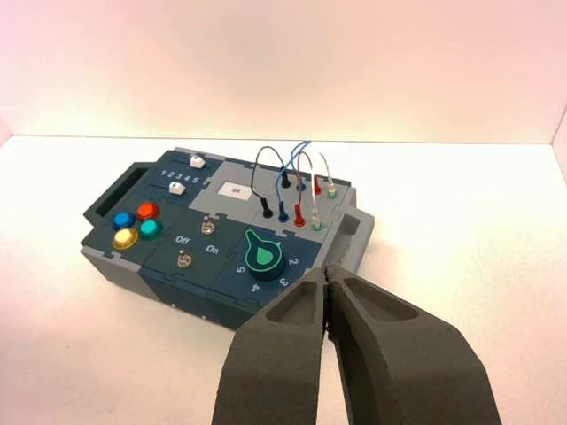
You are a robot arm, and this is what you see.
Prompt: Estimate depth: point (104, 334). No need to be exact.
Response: 52 cm

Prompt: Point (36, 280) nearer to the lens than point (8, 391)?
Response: No

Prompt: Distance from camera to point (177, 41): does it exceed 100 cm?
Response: No

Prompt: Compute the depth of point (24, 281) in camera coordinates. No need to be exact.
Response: 60 cm

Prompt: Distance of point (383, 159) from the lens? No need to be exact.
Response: 65 cm

